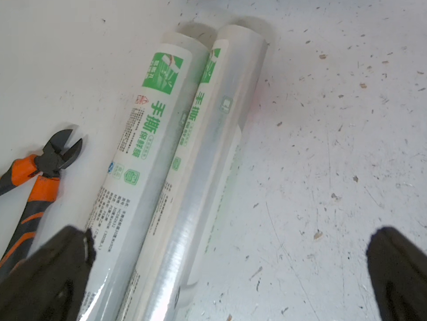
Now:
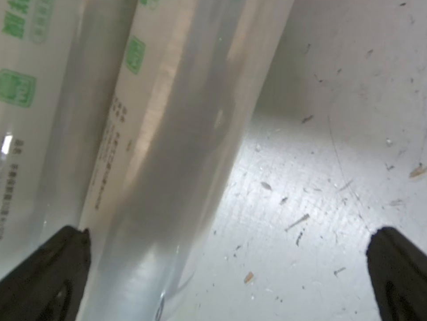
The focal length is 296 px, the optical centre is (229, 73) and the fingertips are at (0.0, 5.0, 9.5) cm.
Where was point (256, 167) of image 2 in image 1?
[231, 236]
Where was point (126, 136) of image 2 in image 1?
[171, 196]
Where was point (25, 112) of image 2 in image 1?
[133, 187]
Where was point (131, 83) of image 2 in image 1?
[174, 174]
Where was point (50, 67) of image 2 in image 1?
[146, 168]
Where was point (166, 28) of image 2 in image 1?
[189, 152]
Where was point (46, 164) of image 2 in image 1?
[136, 212]
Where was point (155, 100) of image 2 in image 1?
[183, 180]
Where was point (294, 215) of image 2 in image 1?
[254, 268]
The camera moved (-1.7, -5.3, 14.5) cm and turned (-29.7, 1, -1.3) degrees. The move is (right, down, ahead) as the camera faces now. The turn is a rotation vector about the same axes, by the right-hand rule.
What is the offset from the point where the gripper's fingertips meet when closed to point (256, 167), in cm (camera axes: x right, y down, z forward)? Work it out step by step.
Same point in image 1: (231, 236)
Lens distortion: small, but non-square pixels can throw off triangulation
Depth by eye ≈ 13.6 cm
Right of the camera ≈ 1.3 cm
Down from the camera ≈ 4.0 cm
Offset = (right, down, depth) - fingertips = (1.3, 4.0, 13.6) - (0.0, 5.0, 9.5) = (1.3, -1.0, 4.1) cm
Between the fingers? no
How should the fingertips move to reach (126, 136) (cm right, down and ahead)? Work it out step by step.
Same point in image 1: (171, 196)
Lens distortion: small, but non-square pixels can throw off triangulation
Depth by eye ≈ 9.1 cm
Right of the camera = (x - centre x) · depth / focal length = (126 - 229) · 9.1 / 296 = -3.2 cm
Down from the camera = (y - centre y) · depth / focal length = (136 - 73) · 9.1 / 296 = 1.9 cm
Offset = (right, down, depth) - fingertips = (-3.2, 1.9, 9.1) - (0.0, 5.0, 9.5) = (-3.2, -3.1, -0.4) cm
Between the fingers? no
